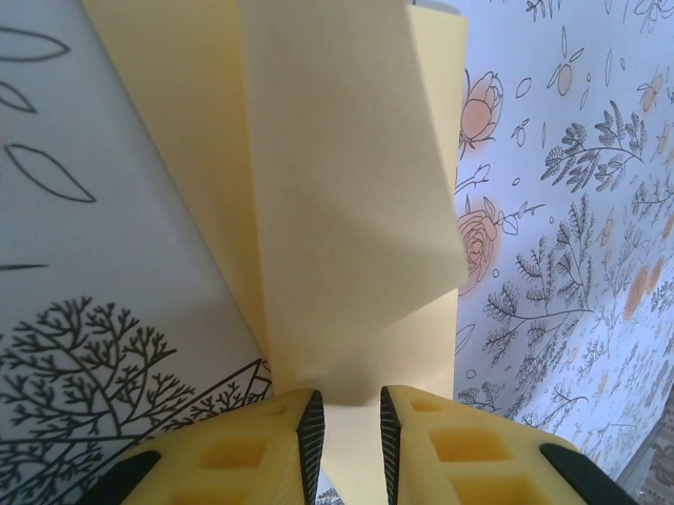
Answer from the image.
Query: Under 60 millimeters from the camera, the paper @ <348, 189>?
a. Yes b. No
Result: b
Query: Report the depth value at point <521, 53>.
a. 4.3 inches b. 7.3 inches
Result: a
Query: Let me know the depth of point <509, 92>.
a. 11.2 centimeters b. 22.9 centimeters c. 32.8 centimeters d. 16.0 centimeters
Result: a
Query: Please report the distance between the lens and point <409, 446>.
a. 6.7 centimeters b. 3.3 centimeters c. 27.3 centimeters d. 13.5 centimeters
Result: a
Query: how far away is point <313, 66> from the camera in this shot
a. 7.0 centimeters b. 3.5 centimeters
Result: a
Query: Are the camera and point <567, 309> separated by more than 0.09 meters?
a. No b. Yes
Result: b
